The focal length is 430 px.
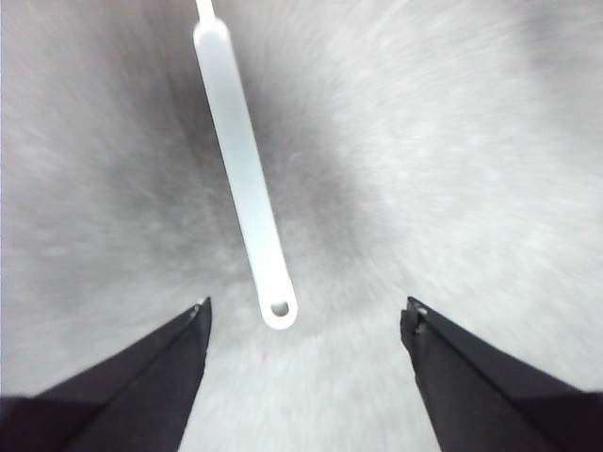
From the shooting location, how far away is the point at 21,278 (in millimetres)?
220

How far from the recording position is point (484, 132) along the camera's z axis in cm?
27.8

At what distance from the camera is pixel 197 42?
249mm

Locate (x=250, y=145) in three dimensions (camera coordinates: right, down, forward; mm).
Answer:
(-32, -45, 235)

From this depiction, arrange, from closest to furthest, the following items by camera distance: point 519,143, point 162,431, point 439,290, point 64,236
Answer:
point 162,431, point 64,236, point 439,290, point 519,143

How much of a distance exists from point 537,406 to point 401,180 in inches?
8.00

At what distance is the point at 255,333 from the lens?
237 mm

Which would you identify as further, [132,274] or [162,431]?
[132,274]

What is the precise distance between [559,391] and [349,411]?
181 mm

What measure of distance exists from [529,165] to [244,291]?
0.200 m

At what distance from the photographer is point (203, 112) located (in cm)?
24.7

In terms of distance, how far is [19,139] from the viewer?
228 mm

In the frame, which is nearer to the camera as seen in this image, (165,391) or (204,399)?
(165,391)

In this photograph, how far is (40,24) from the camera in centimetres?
23.6

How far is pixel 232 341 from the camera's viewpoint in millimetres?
235

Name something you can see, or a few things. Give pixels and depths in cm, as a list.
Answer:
- brush handle [246,179]: 23.0 cm

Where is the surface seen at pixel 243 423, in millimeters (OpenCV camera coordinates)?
(-35, 106, 231)

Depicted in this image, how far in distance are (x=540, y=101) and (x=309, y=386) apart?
0.777 ft
